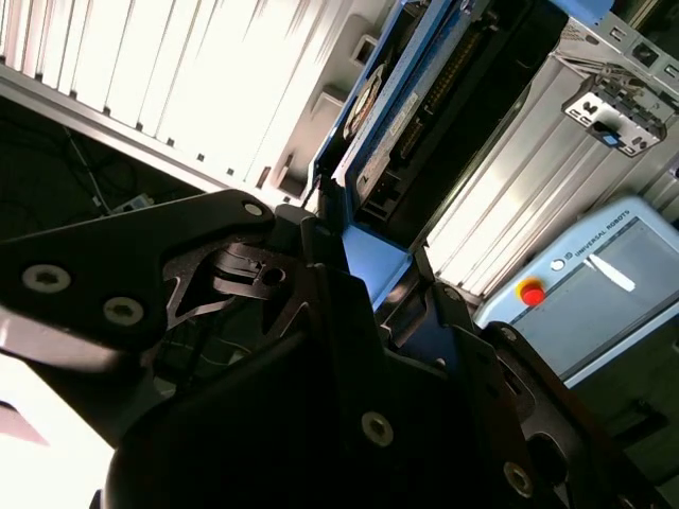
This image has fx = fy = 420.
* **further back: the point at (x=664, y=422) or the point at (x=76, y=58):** the point at (x=664, y=422)
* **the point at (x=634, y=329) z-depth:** 61.4 cm
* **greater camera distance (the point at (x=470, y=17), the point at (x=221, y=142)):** the point at (x=221, y=142)
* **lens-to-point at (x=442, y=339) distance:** 10.4 cm
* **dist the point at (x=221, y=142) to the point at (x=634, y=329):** 64.1 cm
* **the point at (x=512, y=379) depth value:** 11.0 cm
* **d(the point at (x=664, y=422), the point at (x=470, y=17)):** 251.6 cm
